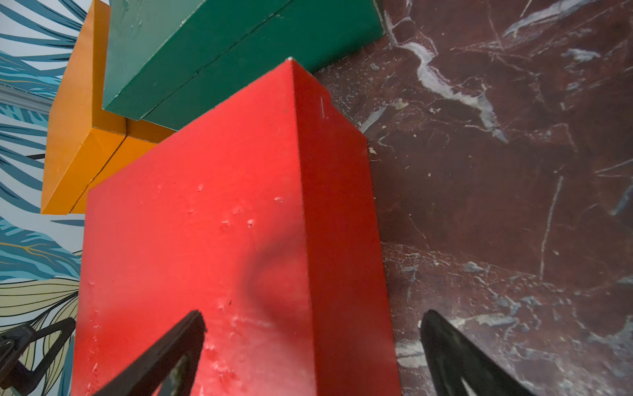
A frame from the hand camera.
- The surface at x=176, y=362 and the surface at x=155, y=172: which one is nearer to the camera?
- The surface at x=176, y=362.
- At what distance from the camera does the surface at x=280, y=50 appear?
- 21.8 centimetres.
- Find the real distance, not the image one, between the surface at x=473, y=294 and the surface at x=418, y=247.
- 4.4 centimetres.
